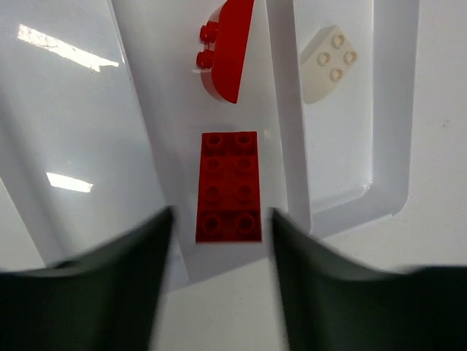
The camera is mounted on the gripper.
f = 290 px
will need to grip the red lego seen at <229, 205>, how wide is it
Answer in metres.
0.032 meters.
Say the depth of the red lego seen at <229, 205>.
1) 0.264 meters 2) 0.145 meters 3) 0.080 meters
2
